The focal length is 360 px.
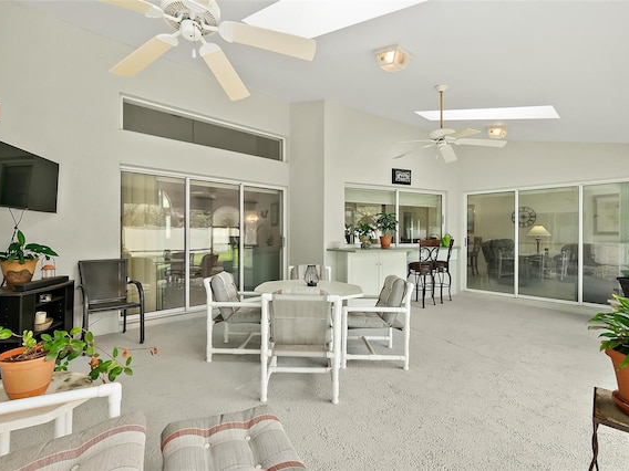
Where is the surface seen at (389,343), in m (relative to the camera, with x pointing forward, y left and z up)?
(3.76, -0.79, -1.14)

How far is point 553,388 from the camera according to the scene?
9.32ft

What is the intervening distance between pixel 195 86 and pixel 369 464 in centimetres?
483

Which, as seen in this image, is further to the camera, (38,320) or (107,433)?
(38,320)

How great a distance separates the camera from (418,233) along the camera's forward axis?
6.96 meters

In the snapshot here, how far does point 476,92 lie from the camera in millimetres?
4290

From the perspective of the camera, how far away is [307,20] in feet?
10.5

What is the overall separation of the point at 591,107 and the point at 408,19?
2660 mm

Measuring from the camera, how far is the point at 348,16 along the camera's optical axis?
9.99 ft

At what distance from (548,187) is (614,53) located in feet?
11.5

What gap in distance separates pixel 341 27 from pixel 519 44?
5.13ft

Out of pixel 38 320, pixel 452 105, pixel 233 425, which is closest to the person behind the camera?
pixel 233 425

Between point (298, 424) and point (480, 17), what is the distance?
131 inches

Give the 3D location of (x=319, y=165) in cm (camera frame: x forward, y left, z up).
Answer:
(570, -8, 112)

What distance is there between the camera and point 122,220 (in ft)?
14.4

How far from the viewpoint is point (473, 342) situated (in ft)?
13.3

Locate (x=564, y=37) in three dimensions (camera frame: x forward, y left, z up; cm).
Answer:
(289, -202, 160)

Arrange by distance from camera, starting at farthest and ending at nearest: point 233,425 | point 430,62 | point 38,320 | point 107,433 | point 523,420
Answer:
point 430,62 → point 38,320 → point 523,420 → point 233,425 → point 107,433

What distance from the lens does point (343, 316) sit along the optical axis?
10.3 feet

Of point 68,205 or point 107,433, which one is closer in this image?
point 107,433

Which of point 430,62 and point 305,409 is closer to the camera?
point 305,409

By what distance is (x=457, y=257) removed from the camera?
7226mm

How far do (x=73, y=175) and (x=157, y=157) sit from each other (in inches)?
38.4
